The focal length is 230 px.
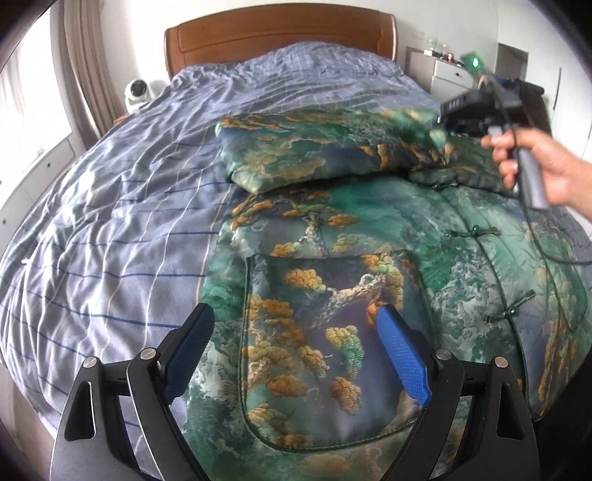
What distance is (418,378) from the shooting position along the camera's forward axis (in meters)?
0.062

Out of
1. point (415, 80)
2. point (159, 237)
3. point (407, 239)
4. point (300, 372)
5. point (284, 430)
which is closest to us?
point (284, 430)

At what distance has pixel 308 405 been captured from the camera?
0.111 m

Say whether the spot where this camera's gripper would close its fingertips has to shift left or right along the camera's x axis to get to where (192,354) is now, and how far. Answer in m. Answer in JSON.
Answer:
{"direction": "left", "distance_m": 0.042}

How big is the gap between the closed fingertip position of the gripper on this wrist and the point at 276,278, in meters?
0.043

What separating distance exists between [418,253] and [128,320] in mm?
274

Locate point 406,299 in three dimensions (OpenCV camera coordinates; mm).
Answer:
(86, 41, 154)

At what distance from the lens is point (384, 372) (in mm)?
122

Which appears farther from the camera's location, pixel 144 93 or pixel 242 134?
pixel 144 93

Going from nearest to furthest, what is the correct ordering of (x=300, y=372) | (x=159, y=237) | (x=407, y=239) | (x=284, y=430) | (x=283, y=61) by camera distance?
(x=284, y=430), (x=300, y=372), (x=407, y=239), (x=159, y=237), (x=283, y=61)

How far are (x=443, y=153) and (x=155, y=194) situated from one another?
42.8 centimetres

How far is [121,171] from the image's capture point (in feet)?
1.178

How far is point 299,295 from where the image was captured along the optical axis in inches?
6.35

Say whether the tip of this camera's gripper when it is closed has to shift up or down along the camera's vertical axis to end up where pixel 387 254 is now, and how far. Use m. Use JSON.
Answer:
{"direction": "up", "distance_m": 0.026}

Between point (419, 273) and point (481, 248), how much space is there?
9.5cm

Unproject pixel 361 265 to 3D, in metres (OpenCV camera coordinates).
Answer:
(0.054, 0.016, 0.175)

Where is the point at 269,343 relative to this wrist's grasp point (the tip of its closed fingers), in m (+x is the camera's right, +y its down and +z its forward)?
(-0.015, 0.029, 0.005)

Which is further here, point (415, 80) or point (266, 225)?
point (415, 80)

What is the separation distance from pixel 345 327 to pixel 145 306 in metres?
0.177

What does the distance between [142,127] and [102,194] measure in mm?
425

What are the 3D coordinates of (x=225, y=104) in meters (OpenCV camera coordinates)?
(-0.213, -0.439, 0.596)

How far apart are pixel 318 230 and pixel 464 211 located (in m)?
0.186

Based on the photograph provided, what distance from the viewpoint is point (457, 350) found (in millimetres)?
125

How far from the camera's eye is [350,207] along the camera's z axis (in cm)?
22.6

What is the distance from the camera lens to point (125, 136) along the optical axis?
51.0cm

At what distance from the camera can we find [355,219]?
212 millimetres
